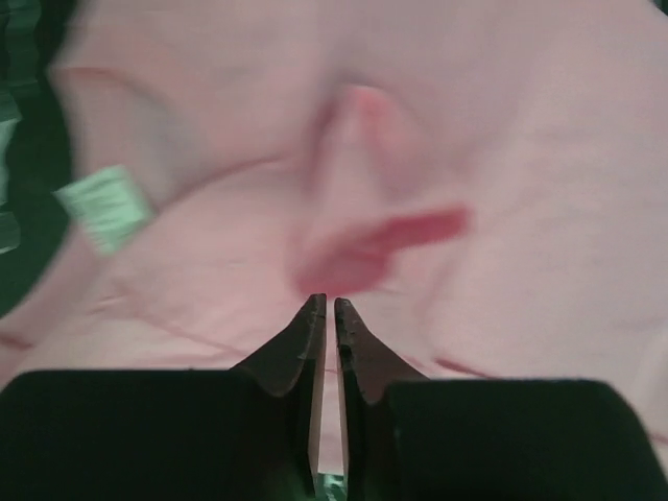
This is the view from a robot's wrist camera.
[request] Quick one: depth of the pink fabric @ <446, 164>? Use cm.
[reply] Roughly 23.7 centimeters from the viewpoint.
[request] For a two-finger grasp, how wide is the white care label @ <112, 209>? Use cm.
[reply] I'd put it at 3.5 centimeters.
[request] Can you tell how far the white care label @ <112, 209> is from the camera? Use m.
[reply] Somewhere near 0.210 meters.
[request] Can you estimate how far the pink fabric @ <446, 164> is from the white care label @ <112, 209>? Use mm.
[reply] Approximately 185 millimeters.
